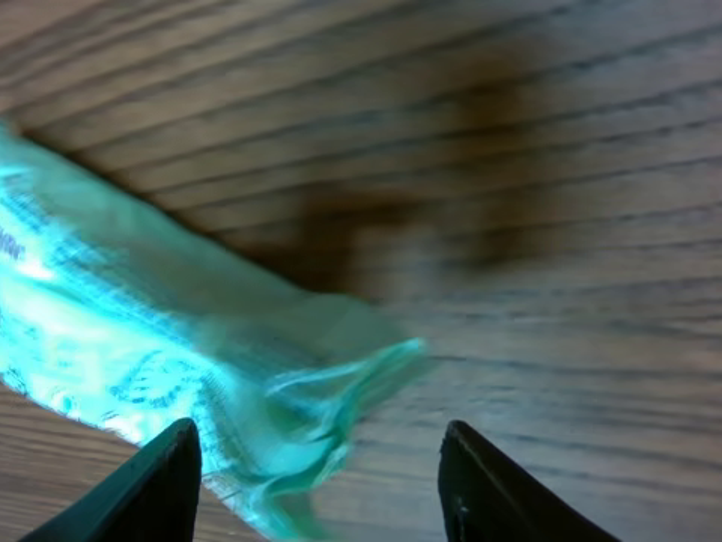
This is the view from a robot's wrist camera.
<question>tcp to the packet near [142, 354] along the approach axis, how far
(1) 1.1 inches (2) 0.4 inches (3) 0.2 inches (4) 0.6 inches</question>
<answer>(1)</answer>
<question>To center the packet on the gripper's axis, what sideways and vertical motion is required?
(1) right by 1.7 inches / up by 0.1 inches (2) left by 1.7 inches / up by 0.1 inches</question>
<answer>(2)</answer>
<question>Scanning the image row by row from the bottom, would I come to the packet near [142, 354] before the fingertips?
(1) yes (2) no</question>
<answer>(2)</answer>
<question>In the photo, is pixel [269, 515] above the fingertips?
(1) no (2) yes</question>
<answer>(1)</answer>
